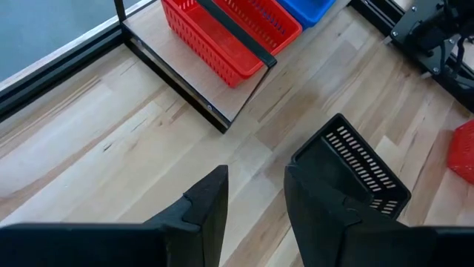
Imagine someone sliding the red basket at x=261, y=17 over to the black basket at x=336, y=155. Right or left, in the image?
Answer: Right
Which sideways direction, as seen in the image, moves the gripper toward the blue basket at x=312, y=13?
Answer: Right
Tell me whether the red basket at x=261, y=17 needs to go down or up in the image to reach the black basket at x=336, y=155.
Answer: Down
In which vertical direction within the image would the gripper move away from the blue basket at x=312, y=13?
Answer: Down
